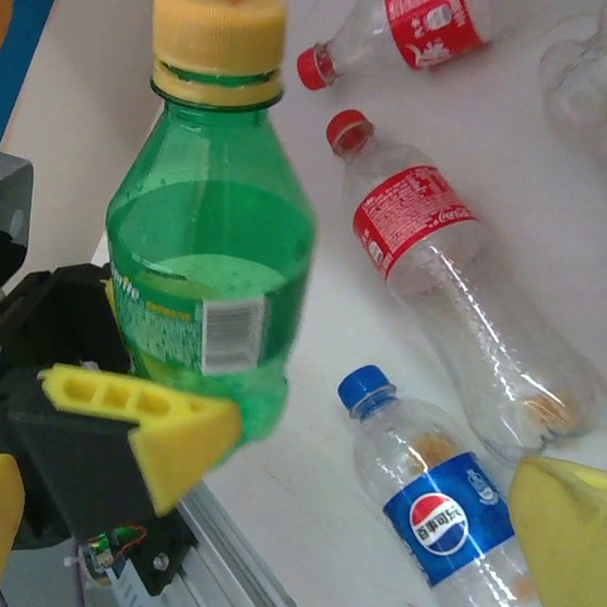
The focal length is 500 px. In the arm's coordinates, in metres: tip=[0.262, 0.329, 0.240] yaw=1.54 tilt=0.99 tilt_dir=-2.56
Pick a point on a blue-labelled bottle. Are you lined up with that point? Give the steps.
Blue-labelled bottle: pixel (420, 474)
Going straight down, the gripper lands at: (547, 463)
Offset right in the image ≈ -0.045 m
Offset up in the image ≈ -0.005 m
Image right, in the arm's axes = (cos(yaw), sin(yaw)) = (cos(1.54), sin(1.54)) = (0.031, 1.000)
Image up, in the arm's axes = (-sin(yaw), cos(yaw)) = (-1.000, 0.031)
Move = offset right × image right + offset up × image up = -0.045 × (0.031, 1.000) + (-0.005) × (-1.000, 0.031) = (0.004, -0.045) m
Target = tip + move = (0.262, 0.329) + (0.004, -0.045) = (0.266, 0.284) m
Distance to move = √(0.004² + (-0.045)²) = 0.045 m
Lined up (within 0.02 m)? 0.045 ≥ 0.02, so no
